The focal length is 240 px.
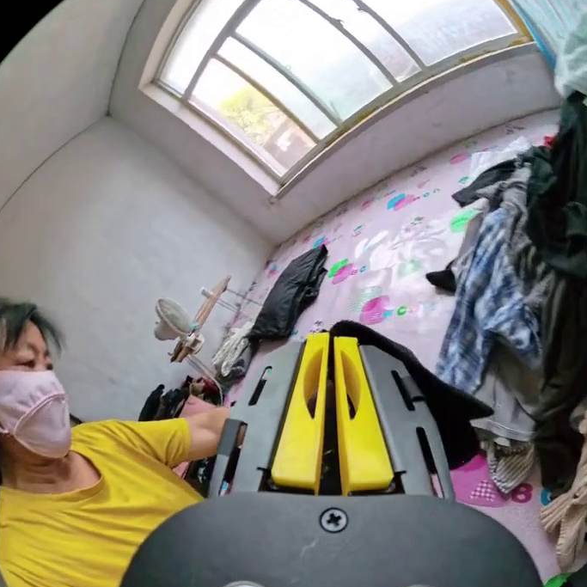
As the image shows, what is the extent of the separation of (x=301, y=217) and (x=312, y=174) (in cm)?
52.5

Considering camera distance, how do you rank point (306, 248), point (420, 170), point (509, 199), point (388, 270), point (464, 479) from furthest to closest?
1. point (306, 248)
2. point (420, 170)
3. point (388, 270)
4. point (509, 199)
5. point (464, 479)

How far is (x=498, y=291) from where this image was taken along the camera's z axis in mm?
379

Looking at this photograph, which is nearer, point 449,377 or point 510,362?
point 510,362

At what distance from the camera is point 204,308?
65.30 inches

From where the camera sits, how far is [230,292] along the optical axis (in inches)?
96.98

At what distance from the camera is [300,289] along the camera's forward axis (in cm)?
136.5

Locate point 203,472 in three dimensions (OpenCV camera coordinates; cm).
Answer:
(-45.8, 80.6, 89.0)

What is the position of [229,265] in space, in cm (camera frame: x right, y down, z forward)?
(-67.6, -30.8, 253.7)

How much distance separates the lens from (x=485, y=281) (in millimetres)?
417

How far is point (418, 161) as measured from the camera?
4.955 ft

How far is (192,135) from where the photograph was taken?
202.7cm

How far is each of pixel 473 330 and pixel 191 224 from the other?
8.298 feet

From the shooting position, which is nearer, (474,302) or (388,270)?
(474,302)

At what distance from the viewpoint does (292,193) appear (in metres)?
2.264

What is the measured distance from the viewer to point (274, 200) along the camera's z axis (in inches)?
93.87

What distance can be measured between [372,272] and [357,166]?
3.957ft

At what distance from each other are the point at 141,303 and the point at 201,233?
0.929 metres

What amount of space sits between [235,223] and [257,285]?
2.603 ft

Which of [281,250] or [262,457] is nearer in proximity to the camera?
[262,457]

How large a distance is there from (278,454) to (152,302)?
2.269 meters

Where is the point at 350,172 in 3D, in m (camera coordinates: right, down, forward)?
(0.437, -1.019, 1.852)

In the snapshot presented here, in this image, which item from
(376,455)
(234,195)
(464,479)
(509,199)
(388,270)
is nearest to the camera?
(376,455)
